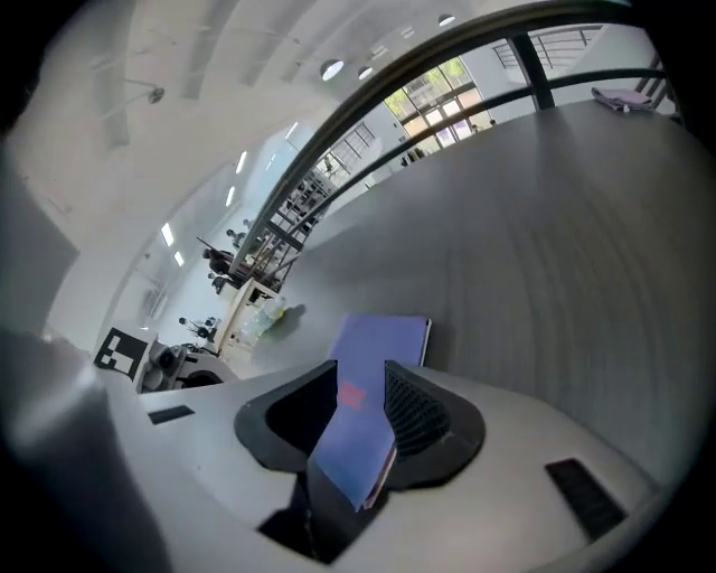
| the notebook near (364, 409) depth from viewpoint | 6 inches |
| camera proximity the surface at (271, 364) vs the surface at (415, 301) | The surface at (415, 301) |
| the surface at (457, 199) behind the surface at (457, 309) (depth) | 3 inches |
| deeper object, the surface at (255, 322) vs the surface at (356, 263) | The surface at (255, 322) |
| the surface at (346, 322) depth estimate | 10 inches |
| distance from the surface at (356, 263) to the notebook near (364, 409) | 10 inches |
